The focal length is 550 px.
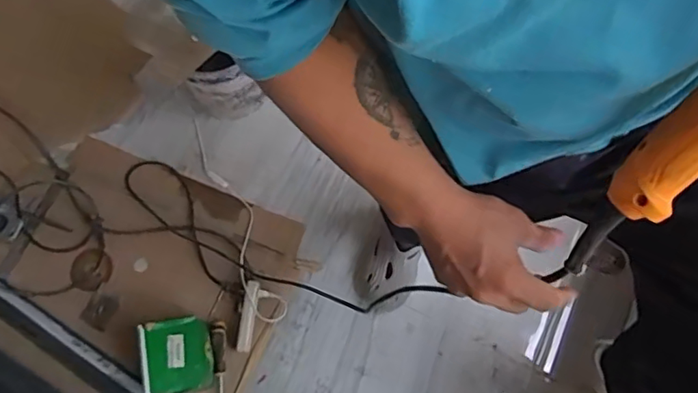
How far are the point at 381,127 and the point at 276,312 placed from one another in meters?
0.91

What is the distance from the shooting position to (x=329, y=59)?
1.187 feet

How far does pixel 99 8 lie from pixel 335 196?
0.92 meters

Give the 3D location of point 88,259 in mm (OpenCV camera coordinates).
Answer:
(-596, 141, 1256)

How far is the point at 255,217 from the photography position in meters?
1.29

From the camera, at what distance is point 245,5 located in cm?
27.6

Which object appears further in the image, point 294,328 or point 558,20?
point 294,328

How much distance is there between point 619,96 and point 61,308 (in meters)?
1.24

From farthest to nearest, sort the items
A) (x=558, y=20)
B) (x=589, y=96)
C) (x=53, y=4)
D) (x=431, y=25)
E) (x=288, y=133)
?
(x=53, y=4), (x=288, y=133), (x=589, y=96), (x=558, y=20), (x=431, y=25)

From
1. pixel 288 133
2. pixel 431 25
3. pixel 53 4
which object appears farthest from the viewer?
pixel 53 4

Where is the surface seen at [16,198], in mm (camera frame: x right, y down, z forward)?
(-761, 3, 1251)

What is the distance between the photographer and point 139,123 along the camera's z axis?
1.37m

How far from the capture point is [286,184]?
1.33 metres

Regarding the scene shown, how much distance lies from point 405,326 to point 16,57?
50.29 inches

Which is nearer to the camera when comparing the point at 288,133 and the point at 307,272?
the point at 307,272

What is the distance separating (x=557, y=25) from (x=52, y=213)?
131.6cm

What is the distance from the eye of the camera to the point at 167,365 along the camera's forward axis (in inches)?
42.43

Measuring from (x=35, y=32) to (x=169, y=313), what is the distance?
0.94 meters

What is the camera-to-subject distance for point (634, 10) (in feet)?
0.88

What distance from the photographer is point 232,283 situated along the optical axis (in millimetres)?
1226

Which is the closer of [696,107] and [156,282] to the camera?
[696,107]

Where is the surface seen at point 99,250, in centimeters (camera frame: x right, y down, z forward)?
(-57.5, 12.2, 126.4)

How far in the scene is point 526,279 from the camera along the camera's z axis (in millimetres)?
428
